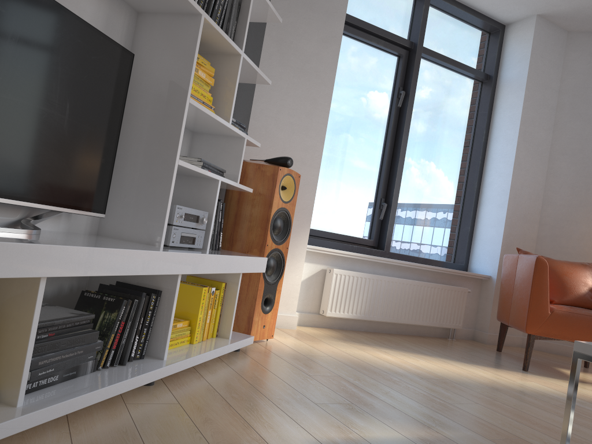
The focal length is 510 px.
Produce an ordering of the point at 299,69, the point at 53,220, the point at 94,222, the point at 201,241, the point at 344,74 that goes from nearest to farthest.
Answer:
1. the point at 53,220
2. the point at 94,222
3. the point at 201,241
4. the point at 299,69
5. the point at 344,74

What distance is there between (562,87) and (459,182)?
51.0 inches

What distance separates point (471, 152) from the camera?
4.97 meters

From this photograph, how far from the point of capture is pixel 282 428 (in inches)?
65.9

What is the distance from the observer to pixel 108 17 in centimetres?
196

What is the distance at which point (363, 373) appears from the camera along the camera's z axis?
2.64m

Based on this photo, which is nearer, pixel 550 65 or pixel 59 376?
pixel 59 376

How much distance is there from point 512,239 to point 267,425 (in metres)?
3.61

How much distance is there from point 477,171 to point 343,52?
1735 mm

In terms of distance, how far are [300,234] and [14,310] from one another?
2.42 meters

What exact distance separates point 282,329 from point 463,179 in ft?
8.22

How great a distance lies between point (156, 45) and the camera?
81.9 inches

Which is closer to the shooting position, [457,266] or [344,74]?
[344,74]

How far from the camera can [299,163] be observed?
11.7ft

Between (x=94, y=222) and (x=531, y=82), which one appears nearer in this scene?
(x=94, y=222)

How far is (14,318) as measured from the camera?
1.31 meters

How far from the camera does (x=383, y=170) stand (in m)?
4.46

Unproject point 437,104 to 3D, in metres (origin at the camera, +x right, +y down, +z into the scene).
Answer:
(1.31, -1.08, 4.74)

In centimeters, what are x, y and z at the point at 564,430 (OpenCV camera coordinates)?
(84, 65, 160)

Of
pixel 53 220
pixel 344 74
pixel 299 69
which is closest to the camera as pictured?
pixel 53 220

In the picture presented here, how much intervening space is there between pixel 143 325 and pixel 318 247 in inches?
79.0

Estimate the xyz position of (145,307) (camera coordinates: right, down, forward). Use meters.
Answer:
(-0.55, 0.32, 1.89)

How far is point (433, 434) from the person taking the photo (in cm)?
186
